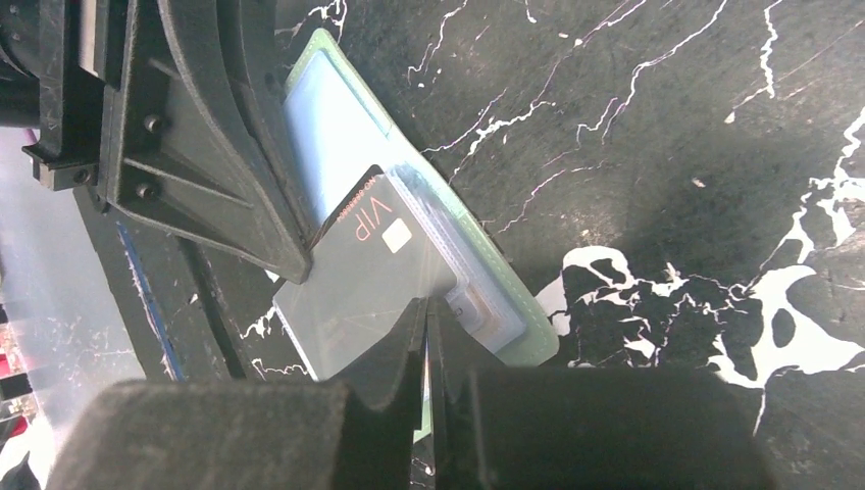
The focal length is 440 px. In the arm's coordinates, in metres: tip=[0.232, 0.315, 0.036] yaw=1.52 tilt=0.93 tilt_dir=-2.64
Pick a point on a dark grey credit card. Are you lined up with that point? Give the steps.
Dark grey credit card: pixel (379, 265)
Going straight down, the gripper lands at: (464, 293)
Gap right in the picture ≈ -0.025 m
Gap up in the picture ≈ 0.011 m
Picture right, in the arm's axes = (cos(yaw), sin(yaw)) = (cos(1.52), sin(1.52)) = (0.051, 0.999)
Picture up, in the arm's axes = (-sin(yaw), cos(yaw)) = (-0.999, 0.051)
Move = gap right × picture right + gap up × picture up = -0.025 × (0.051, 0.999) + 0.011 × (-0.999, 0.051) = (-0.012, -0.024) m
New position = tip + move = (0.232, 0.315) + (-0.012, -0.024) = (0.220, 0.291) m
Length of the move = √((-0.012)² + (-0.024)²) = 0.027 m
Lined up (within 0.02 m)? 0.027 ≥ 0.02, so no
